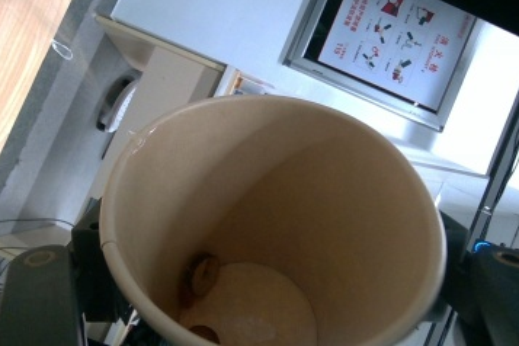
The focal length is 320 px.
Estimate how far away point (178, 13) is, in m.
1.471
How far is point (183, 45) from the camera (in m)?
1.466
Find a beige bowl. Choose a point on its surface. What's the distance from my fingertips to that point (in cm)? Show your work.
Where the fingertips would meet: at (250, 190), depth ≈ 11.2 cm
Beige bowl: at (258, 182), depth ≈ 12.4 cm
Forward = object depth - fingertip depth = 12.4 - 11.2 = 1.2 cm
Right of the fingertips ≈ 0.4 cm
Down from the fingertips ≈ -0.2 cm
Straight-line distance = √(forward² + right² + down²) = √(1.2² + 0.4² + (-0.2)²) = 1.3 cm
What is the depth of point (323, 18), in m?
1.435
